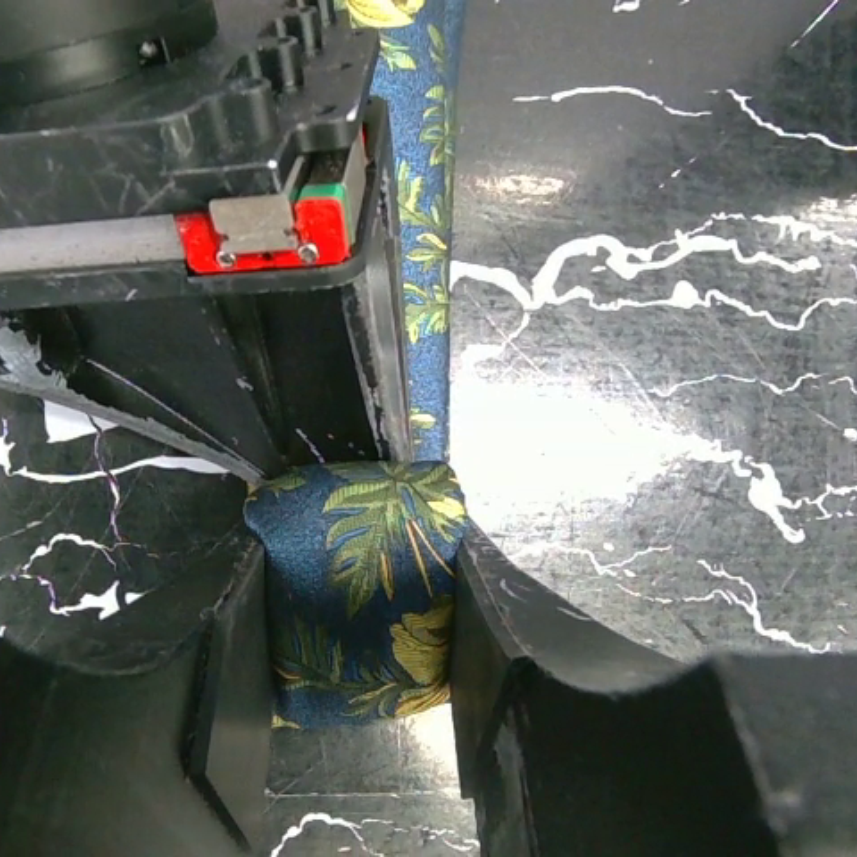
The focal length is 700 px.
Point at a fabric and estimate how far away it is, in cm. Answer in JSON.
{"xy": [359, 536], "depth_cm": 12.3}
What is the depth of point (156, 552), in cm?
16.4
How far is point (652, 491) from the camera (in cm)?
18.0
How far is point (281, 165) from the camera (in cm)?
7.7
